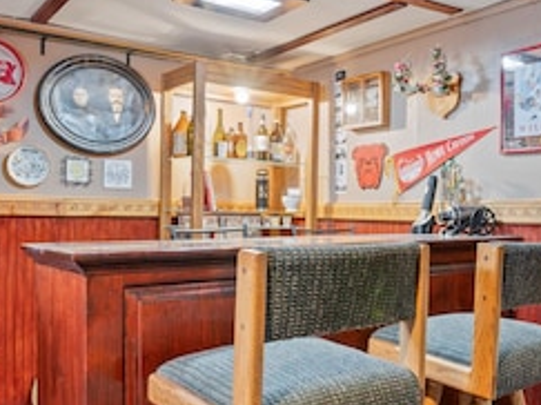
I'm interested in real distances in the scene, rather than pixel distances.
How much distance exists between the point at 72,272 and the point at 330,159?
229cm

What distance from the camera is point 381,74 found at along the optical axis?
10.7 ft

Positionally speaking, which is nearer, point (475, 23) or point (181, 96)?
point (475, 23)

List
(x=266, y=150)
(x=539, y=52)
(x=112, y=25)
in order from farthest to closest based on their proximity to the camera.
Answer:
(x=266, y=150), (x=112, y=25), (x=539, y=52)

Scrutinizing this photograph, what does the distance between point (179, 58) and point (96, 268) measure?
230 cm

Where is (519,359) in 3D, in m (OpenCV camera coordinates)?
(0.63, 0.40, 1.53)

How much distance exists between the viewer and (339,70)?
11.7 ft

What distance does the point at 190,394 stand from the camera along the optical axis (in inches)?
50.0

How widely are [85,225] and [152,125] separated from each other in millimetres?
649

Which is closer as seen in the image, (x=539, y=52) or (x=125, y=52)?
(x=539, y=52)

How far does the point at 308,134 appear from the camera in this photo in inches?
146

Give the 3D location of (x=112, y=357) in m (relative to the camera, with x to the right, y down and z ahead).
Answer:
(-0.37, 0.37, 1.52)

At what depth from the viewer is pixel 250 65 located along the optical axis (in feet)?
11.4

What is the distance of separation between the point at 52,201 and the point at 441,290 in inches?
80.2

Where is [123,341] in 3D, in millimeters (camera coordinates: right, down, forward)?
(-345, 333, 1531)

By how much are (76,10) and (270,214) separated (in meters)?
1.52

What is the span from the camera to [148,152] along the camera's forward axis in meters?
3.51

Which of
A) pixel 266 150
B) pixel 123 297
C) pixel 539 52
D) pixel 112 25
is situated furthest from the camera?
pixel 266 150

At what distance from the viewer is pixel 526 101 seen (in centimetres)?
252

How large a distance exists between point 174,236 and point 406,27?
1611 millimetres

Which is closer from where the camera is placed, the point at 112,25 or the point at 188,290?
the point at 188,290

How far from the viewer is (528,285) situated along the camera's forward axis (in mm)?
1502

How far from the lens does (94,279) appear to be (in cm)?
148
